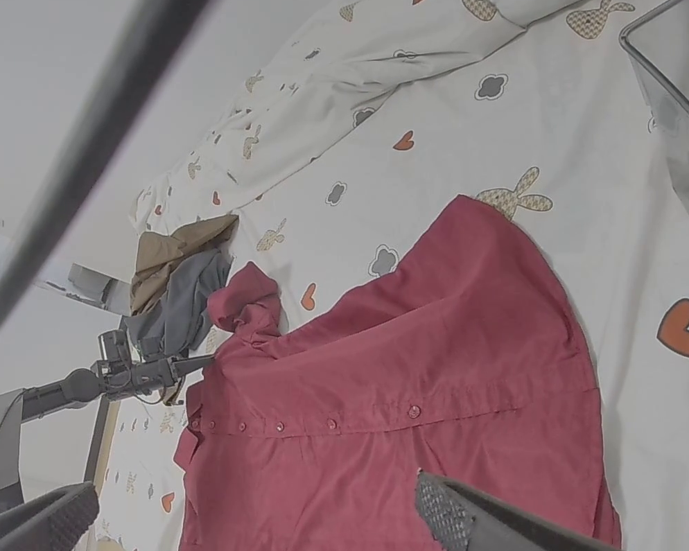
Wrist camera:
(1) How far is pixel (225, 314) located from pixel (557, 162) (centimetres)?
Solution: Around 49.3 cm.
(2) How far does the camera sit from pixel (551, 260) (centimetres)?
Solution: About 30.8 cm.
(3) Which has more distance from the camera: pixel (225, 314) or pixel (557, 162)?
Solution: I'd go with pixel (225, 314).
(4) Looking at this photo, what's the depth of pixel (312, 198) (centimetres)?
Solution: 65.7 cm, roughly.
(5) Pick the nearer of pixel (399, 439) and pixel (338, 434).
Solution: Going with pixel (399, 439).
